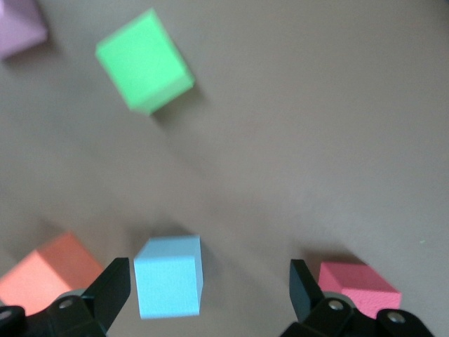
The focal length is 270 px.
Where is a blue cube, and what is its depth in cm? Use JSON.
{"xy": [167, 265], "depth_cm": 26.6}
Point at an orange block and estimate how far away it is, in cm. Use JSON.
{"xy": [61, 266], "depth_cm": 28.1}
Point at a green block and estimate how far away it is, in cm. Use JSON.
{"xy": [139, 56], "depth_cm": 24.5}
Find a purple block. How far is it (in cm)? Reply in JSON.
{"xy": [22, 26], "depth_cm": 26.8}
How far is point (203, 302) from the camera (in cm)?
33.5
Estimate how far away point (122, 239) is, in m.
0.33
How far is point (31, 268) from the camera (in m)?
0.27
